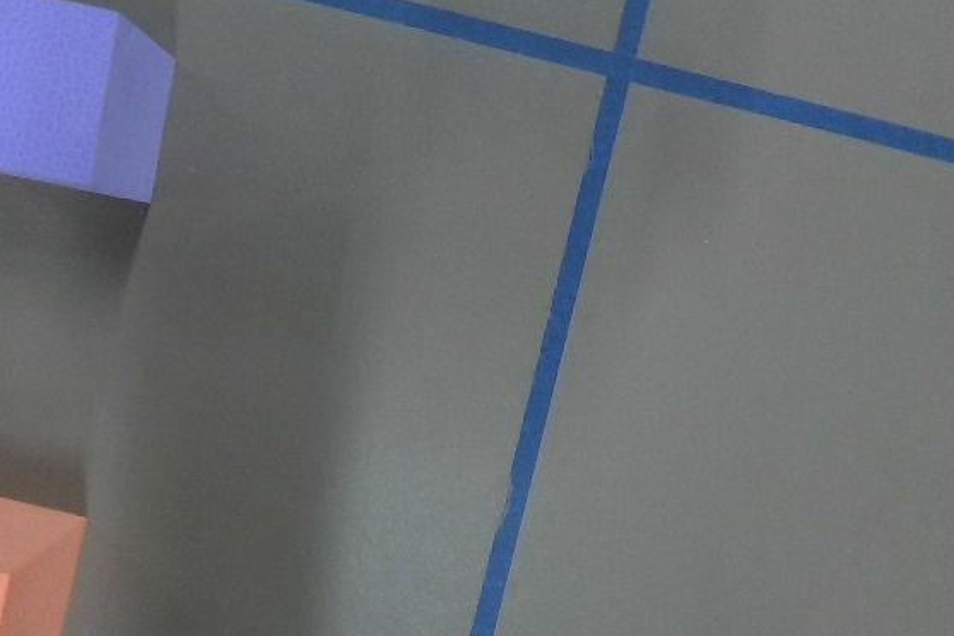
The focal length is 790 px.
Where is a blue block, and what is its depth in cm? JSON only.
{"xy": [47, 88], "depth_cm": 27.0}
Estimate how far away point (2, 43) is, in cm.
26.9
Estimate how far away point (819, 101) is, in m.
0.340
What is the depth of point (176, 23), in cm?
32.9
